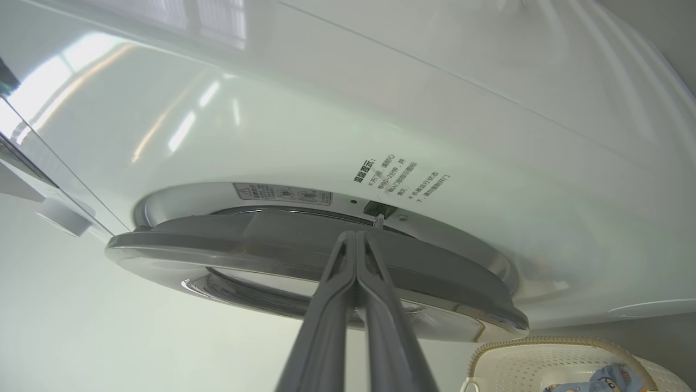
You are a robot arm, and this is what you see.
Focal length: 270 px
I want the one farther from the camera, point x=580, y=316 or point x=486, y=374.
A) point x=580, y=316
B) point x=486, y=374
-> B
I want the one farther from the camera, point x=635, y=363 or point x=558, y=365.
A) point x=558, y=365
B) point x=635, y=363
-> A
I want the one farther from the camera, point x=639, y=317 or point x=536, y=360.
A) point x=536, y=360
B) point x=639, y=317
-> A
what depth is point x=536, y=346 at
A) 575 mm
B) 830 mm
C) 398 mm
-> C
